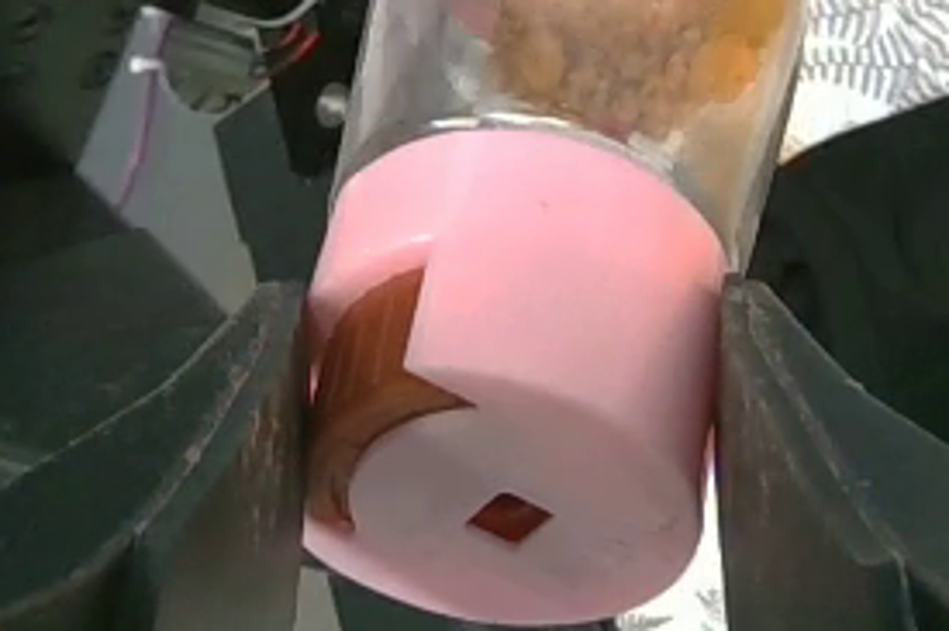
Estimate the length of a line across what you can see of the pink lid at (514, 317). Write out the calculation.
Real span ≈ 5.3 cm
Edges: (490, 618), (530, 134)
Apparent span = √((530 − 490)² + (618 − 134)²) = 486 px
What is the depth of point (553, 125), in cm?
14.3
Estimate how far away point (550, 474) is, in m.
0.131
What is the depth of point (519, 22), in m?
0.150
